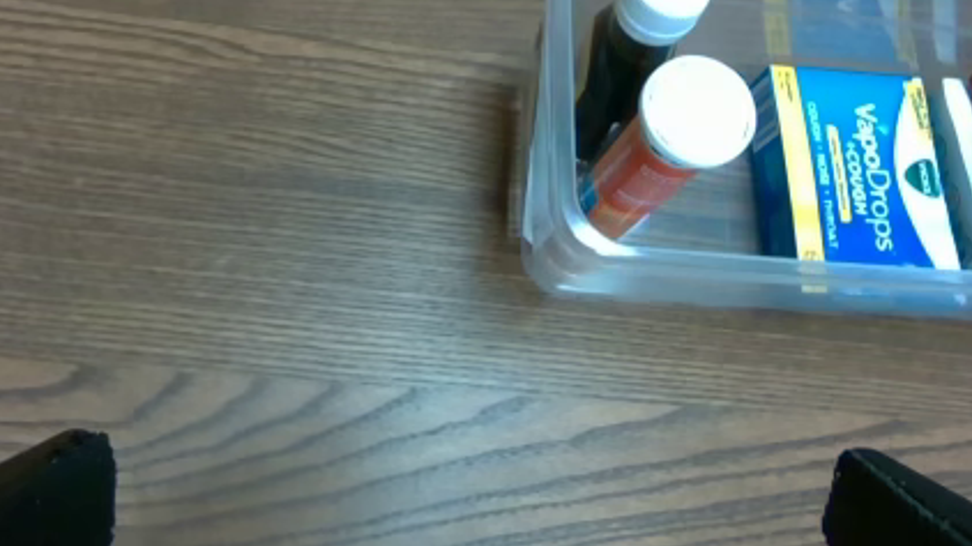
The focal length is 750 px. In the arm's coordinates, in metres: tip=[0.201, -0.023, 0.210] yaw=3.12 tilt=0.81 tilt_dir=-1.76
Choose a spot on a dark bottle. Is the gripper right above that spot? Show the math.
Dark bottle: at (657, 10)
Going straight down, the gripper lands at: (369, 473)
Gap right in the image: about 0.085 m
Gap up in the image: about 0.150 m
Image right, in the arm's axes = (cos(yaw), sin(yaw)) = (cos(3.12), sin(3.12)) = (-1.000, 0.022)
Image up, in the arm's axes = (-sin(yaw), cos(yaw)) = (-0.022, -1.000)
Move = gap right * image right + gap up * image up = 0.085 * (-1.000, 0.022) + 0.150 * (-0.022, -1.000) = (-0.088, -0.148) m
Target = tip + move = (0.201, -0.023) + (-0.088, -0.148) = (0.113, -0.171) m
Distance to move = sqrt((-0.088)^2 + (-0.148)^2) = 0.172 m
Lined up (within 0.02 m)? 0.172 >= 0.02, so no
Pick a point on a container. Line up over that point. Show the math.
Container: at (811, 10)
Going straight down, the gripper lands at: (369, 473)
Gap right in the image: about 0.177 m
Gap up in the image: about 0.190 m
Image right, in the arm's axes = (cos(yaw), sin(yaw)) = (cos(3.12), sin(3.12)) = (-1.000, 0.022)
Image up, in the arm's axes = (-sin(yaw), cos(yaw)) = (-0.022, -1.000)
Move = gap right * image right + gap up * image up = 0.177 * (-1.000, 0.022) + 0.190 * (-0.022, -1.000) = (-0.181, -0.186) m
Target = tip + move = (0.201, -0.023) + (-0.181, -0.186) = (0.020, -0.209) m
Distance to move = sqrt((-0.181)^2 + (-0.186)^2) = 0.260 m
Lined up before the move (within 0.02 m)? 0.260 >= 0.02, so no
